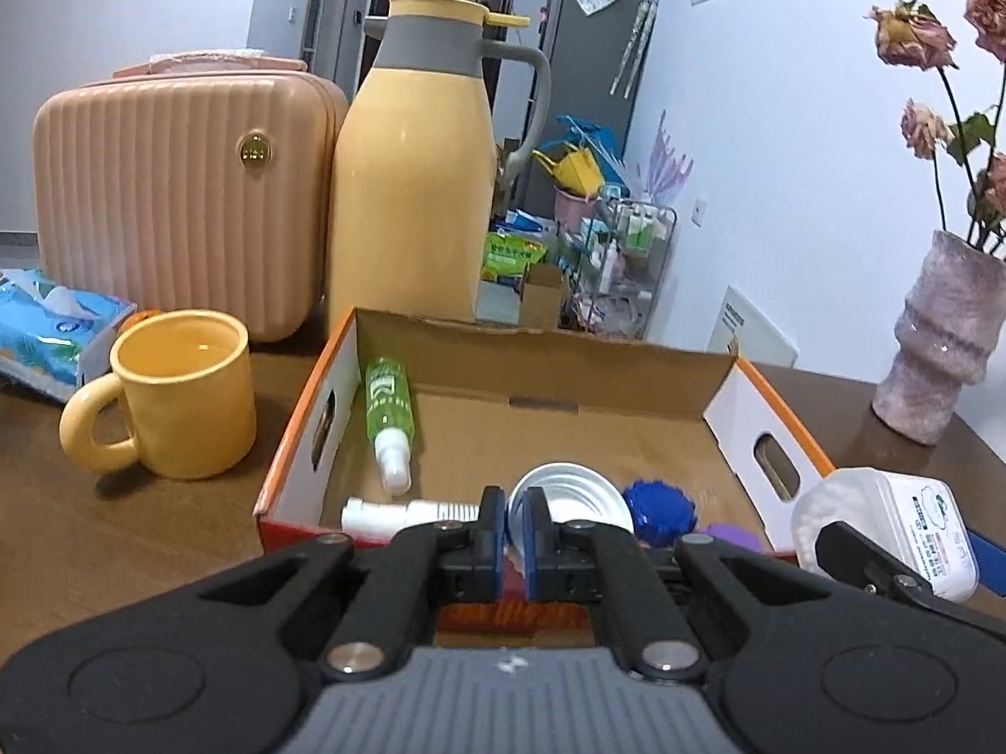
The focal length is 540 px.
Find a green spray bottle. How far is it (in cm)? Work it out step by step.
Position in the image: (388, 413)
Opposite edges: (366, 428), (414, 424)
Size in the image = sqrt((414 - 366)^2 + (428 - 424)^2) = 48 px
Physical size: about 3.2 cm
Distance = focal length * physical size / size in the image = 540 * 3.2 / 48 = 36.0 cm
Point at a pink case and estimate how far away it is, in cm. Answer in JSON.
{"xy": [179, 196], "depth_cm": 36.0}
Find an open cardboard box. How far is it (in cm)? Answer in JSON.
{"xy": [589, 370], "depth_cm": 43.4}
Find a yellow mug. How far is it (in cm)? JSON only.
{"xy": [179, 413], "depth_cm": 27.0}
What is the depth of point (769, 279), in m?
1.29
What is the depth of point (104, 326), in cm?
33.2
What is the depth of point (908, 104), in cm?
42.9
